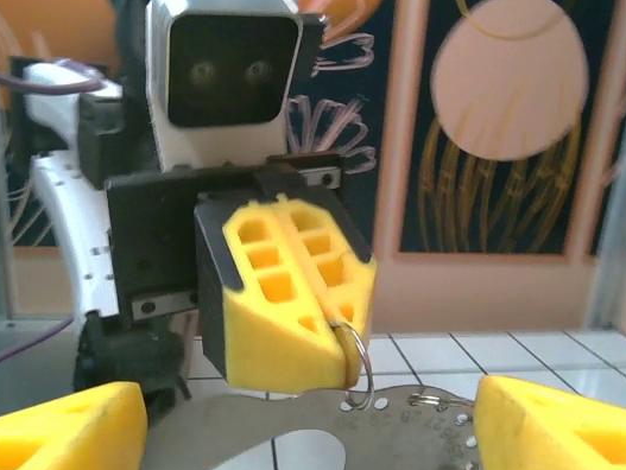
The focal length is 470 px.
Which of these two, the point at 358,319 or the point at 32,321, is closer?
the point at 358,319

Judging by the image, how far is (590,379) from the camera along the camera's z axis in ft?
2.131

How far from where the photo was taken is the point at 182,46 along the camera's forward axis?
5.37 inches

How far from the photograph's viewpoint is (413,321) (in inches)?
31.88

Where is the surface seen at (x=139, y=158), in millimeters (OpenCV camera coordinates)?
(-103, -46, 275)

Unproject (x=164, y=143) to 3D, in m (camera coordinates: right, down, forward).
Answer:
(-0.055, -0.034, 0.171)

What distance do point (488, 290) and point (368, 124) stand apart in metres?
0.361

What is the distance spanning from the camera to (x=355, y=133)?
72.0 cm

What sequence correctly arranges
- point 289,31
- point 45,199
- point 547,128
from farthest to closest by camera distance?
1. point 547,128
2. point 45,199
3. point 289,31

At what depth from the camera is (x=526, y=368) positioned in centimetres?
66.5

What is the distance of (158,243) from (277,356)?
70 millimetres

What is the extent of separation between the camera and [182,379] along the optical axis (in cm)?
42.5

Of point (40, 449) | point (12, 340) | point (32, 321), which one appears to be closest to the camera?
point (40, 449)

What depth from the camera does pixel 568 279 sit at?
0.849 metres

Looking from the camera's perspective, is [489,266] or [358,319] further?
[489,266]

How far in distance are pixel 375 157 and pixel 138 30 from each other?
0.545m

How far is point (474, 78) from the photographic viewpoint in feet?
2.385

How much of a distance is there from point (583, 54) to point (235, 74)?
779 mm

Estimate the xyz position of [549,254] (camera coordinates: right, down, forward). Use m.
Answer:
(0.413, 0.034, 0.830)

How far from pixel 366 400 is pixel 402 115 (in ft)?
2.143

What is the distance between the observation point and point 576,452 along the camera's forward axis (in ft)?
0.208

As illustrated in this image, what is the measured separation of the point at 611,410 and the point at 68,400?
0.090 meters

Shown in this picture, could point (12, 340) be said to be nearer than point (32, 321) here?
Yes
